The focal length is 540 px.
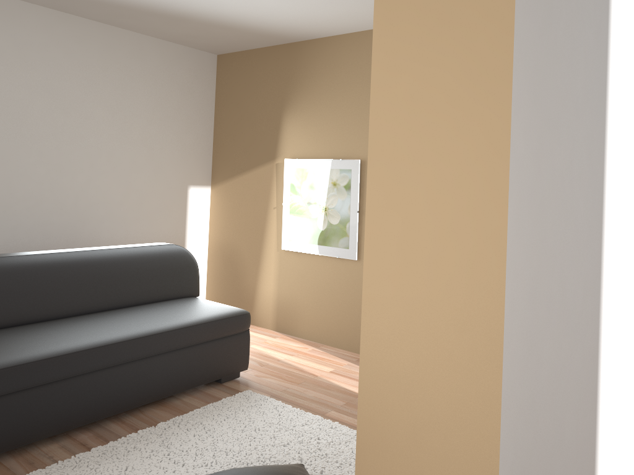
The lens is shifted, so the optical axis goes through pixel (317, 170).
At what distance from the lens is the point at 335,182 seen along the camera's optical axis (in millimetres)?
4547

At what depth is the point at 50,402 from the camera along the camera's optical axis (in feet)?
8.75

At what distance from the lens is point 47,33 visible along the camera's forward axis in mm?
4228

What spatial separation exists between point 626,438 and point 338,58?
3512mm

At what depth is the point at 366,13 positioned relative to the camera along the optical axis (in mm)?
4023

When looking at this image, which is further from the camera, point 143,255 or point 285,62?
point 285,62

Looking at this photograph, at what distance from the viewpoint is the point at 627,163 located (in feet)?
5.36

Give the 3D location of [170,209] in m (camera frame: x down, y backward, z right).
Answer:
(0.37, -5.17, -1.39)

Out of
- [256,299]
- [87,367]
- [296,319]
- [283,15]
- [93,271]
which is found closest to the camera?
[87,367]

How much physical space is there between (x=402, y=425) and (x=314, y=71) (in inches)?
161

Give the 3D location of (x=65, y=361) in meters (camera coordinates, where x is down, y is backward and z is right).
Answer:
(0.95, -2.70, -1.25)

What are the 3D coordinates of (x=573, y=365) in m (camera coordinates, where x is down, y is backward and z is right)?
(0.41, -1.15, 0.54)

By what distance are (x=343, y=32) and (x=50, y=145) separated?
252 centimetres

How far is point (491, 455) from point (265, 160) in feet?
14.4

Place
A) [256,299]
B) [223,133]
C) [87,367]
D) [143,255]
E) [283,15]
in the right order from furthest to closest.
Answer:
[223,133]
[256,299]
[283,15]
[143,255]
[87,367]

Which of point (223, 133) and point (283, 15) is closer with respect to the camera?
point (283, 15)

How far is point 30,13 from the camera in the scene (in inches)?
162

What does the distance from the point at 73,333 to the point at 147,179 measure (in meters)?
2.16

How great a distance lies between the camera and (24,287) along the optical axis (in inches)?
125

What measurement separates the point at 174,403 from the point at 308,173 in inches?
84.7

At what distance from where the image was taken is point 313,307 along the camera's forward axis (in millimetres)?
4669

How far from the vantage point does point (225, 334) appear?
3.53 m

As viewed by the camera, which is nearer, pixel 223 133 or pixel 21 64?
pixel 21 64
